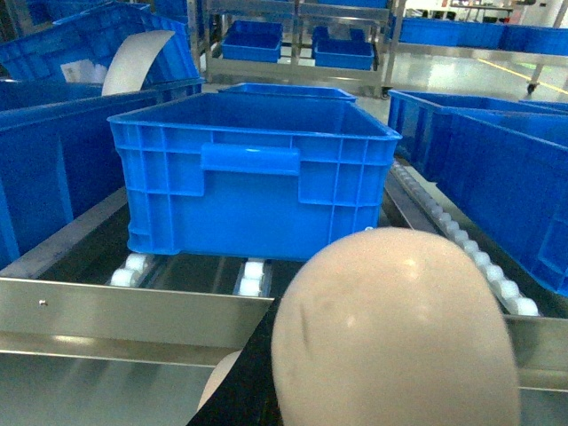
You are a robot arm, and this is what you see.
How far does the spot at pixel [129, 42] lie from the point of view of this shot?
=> 0.707 metres
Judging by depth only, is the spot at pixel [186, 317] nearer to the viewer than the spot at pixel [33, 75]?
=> yes
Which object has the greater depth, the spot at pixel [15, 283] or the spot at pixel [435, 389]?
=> the spot at pixel [15, 283]
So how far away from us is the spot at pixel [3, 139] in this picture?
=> 0.358 metres
